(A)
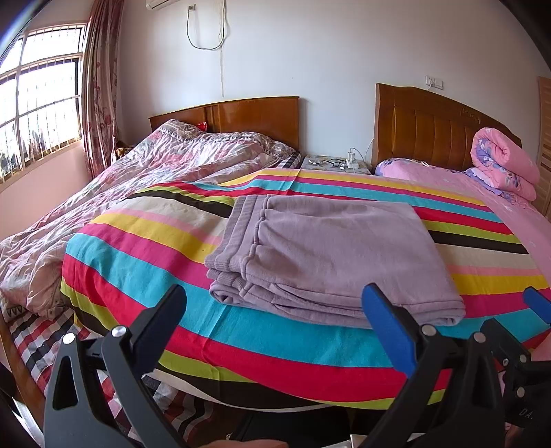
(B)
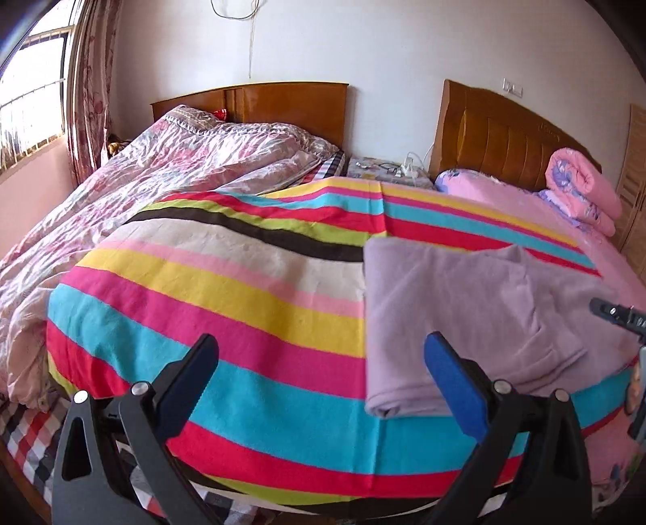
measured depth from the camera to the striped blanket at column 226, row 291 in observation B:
250mm
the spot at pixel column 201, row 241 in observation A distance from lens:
349mm
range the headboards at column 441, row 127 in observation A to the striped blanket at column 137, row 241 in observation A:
1875mm
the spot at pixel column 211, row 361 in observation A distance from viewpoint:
180mm
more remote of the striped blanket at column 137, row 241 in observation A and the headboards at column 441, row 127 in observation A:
The headboards
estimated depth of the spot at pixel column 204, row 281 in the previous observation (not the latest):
277mm
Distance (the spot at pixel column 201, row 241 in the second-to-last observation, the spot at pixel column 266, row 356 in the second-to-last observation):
227mm
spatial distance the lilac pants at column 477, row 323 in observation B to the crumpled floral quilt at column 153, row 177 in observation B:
1343mm
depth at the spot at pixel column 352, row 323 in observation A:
189mm
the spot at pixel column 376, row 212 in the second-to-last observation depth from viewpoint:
313mm
